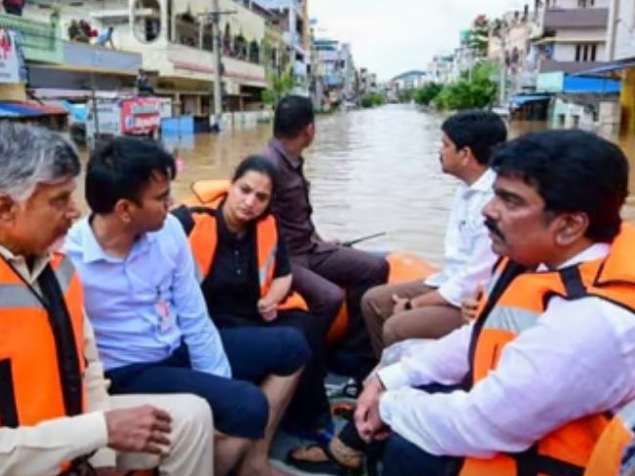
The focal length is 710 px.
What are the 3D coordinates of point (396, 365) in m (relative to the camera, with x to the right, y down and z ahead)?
(0.24, 0.40, 2.30)

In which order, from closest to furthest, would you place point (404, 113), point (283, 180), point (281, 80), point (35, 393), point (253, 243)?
point (35, 393) → point (253, 243) → point (283, 180) → point (281, 80) → point (404, 113)

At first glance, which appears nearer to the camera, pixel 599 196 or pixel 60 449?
pixel 60 449

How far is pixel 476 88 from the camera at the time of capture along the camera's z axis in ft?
203

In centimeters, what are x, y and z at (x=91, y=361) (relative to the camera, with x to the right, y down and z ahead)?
(-66, 36, 201)

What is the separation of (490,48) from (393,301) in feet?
268

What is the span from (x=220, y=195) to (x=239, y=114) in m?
37.4

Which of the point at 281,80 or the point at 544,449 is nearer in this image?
the point at 544,449

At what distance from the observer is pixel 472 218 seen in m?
3.30

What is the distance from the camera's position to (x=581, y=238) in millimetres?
1834

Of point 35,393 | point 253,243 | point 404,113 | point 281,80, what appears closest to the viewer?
point 35,393

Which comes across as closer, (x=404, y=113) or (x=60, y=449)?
(x=60, y=449)

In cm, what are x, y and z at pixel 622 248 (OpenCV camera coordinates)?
(68, 3, 173)

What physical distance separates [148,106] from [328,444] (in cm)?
2039

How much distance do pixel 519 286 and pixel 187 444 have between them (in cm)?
95

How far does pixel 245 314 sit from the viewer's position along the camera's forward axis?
3105 millimetres

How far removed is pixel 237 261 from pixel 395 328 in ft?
2.47

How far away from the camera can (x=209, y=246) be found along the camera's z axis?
3.04 metres

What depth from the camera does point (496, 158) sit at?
1947 mm

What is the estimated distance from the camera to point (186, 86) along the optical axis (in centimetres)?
3721

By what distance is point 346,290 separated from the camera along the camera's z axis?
429 centimetres

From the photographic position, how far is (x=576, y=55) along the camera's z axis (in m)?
45.2

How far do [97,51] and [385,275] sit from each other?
2308 centimetres
